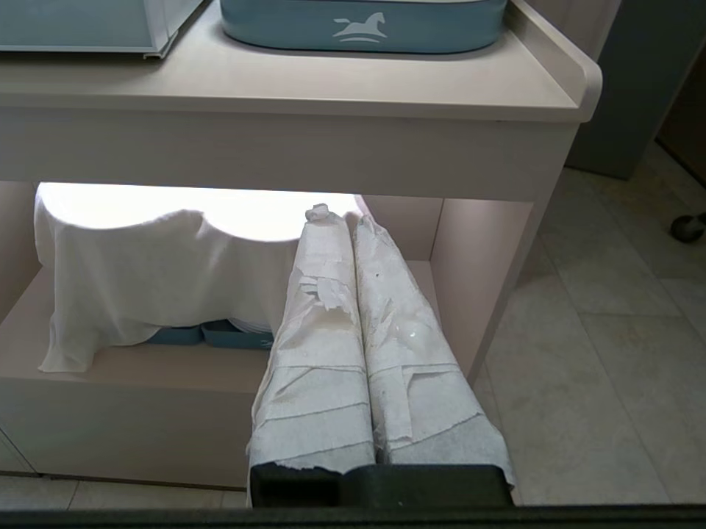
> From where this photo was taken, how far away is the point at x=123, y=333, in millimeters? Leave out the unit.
769
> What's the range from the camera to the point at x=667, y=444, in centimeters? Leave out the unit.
121.8
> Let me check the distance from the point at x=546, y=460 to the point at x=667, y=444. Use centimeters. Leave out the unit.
32.3
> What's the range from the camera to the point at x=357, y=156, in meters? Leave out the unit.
0.481
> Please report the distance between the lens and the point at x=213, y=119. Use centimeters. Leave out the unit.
44.8
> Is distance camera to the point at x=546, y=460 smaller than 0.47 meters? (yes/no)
no
